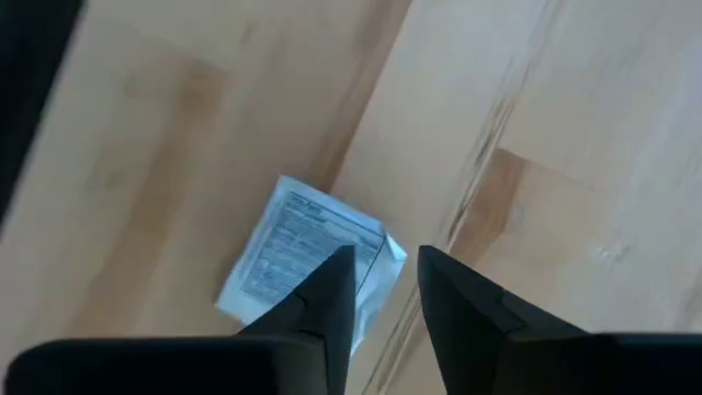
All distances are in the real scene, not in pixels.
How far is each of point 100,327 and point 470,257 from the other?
128 mm

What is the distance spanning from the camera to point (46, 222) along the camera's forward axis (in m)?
0.12

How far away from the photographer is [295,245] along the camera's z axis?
11.8cm

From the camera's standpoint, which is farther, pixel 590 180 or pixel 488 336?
pixel 590 180

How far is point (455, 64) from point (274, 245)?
0.274ft

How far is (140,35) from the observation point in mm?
113

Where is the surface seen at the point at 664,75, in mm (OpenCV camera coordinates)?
(100, -40, 115)

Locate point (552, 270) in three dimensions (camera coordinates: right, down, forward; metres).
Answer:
(0.065, 0.025, 0.119)

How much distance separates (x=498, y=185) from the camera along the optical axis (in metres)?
0.12

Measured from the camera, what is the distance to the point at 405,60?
11.4 cm

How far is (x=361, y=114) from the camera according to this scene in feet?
0.38

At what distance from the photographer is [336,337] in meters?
0.07

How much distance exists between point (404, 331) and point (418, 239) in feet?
0.10

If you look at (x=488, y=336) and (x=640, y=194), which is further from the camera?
(x=640, y=194)

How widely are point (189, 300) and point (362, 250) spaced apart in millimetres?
61

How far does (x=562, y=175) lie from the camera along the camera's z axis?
0.383 feet

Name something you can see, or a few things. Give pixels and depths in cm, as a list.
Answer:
- packet (287, 255): 11.8 cm
